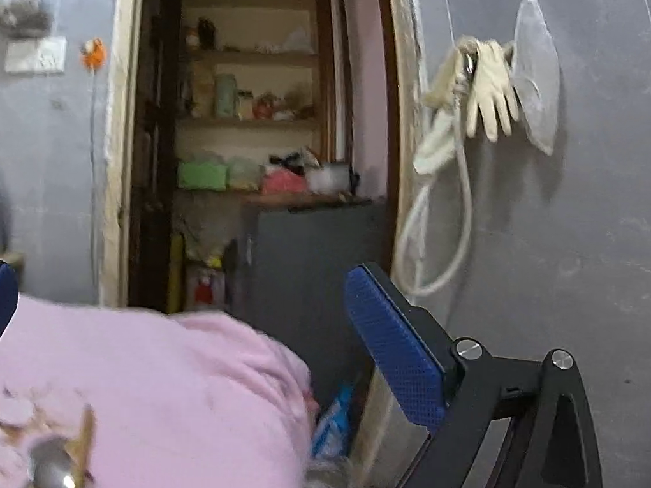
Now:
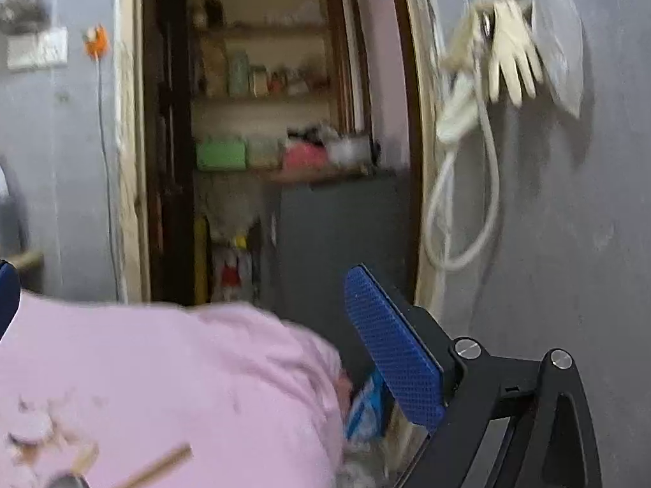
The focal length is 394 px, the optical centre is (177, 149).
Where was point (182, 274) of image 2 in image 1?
[156, 287]
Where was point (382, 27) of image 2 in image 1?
[370, 60]
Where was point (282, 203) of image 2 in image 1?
[259, 225]
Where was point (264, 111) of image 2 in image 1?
[248, 135]
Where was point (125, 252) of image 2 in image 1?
[105, 261]
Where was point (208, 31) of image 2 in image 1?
[199, 53]
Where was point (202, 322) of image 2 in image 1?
[181, 327]
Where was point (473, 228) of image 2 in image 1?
[444, 258]
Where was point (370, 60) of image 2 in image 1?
[356, 92]
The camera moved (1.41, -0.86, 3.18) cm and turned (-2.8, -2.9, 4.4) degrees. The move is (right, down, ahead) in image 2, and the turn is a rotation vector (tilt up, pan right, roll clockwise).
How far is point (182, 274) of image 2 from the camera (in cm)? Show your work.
Match in image 1: (156, 287)
Lens distortion: too large to triangulate
Depth by eye ≈ 165.9 cm
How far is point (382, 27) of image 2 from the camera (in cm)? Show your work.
Match in image 1: (370, 60)
Lens distortion: too large to triangulate
Depth by eye ≈ 145.2 cm
